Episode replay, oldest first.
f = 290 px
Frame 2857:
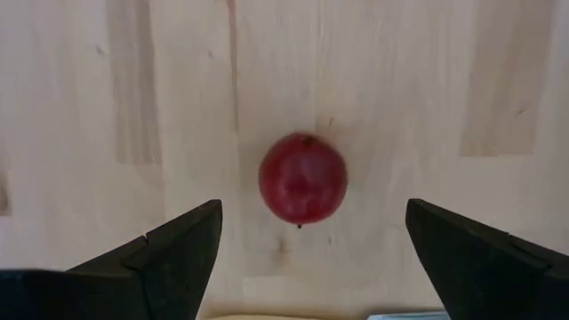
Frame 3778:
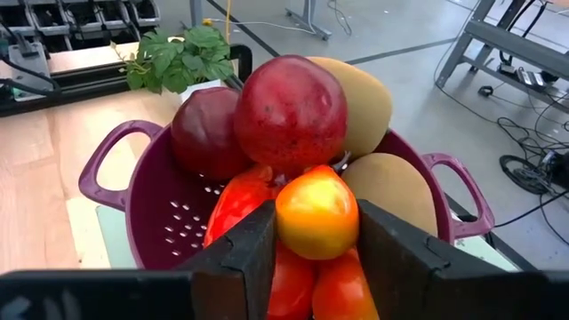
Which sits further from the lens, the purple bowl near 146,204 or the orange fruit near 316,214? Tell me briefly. The purple bowl, I'd say.
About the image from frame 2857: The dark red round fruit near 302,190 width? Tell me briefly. Just about 0.047 meters.
